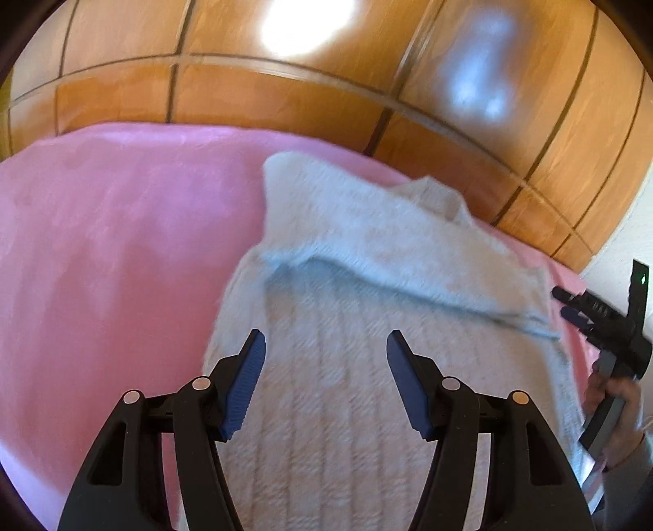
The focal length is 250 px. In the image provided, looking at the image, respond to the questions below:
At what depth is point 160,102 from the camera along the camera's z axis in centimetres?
27.8

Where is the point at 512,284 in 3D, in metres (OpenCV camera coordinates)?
(0.238, 0.016, 0.250)

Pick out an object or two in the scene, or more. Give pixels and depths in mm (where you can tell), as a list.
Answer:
- collar (433, 195): 330 mm
- pink blanket (107, 252)
- cream knitted sweater (327, 408): 125 mm
- sleeve (392, 252): 204 mm

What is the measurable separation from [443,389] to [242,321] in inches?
4.71

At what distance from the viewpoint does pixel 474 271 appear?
9.09 inches

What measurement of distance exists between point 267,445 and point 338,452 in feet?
0.123

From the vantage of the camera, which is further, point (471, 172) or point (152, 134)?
point (471, 172)

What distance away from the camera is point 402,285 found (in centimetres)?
19.6

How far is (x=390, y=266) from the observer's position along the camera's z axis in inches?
7.67

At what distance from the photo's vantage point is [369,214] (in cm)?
22.4

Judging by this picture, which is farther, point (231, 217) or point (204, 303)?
point (231, 217)

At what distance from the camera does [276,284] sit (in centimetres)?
17.4

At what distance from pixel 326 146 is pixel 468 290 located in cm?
29.8

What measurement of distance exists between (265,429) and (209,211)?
0.182 meters

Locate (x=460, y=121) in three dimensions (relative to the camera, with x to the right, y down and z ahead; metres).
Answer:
(0.255, -0.279, 0.352)

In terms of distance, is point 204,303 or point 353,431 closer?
point 353,431

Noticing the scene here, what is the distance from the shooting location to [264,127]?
0.357m

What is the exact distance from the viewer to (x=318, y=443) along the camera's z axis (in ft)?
0.362
